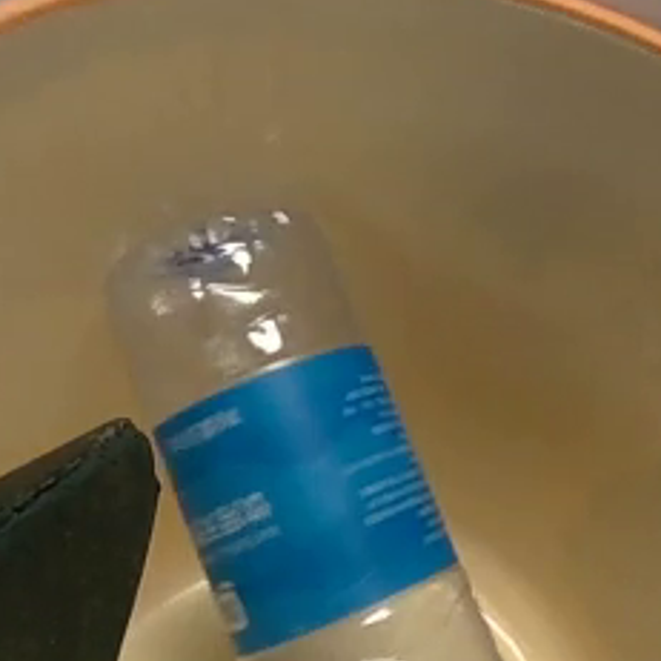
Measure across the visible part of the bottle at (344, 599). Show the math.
Physical size: about 5.5 cm
Edge pixels: (236, 643), (454, 556)
Size in the image = sqrt((454 - 236)^2 + (643 - 556)^2) = 235 px
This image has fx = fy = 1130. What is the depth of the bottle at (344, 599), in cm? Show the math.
Distance from the camera = focal length * physical size / size in the image = 1130 * 5.5 / 235 = 26.4 cm
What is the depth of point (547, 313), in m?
0.347
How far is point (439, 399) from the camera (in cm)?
38.4
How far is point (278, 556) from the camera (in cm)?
25.9
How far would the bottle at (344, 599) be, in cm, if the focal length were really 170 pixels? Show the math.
Distance from the camera = focal length * physical size / size in the image = 170 * 5.5 / 235 = 4.0 cm
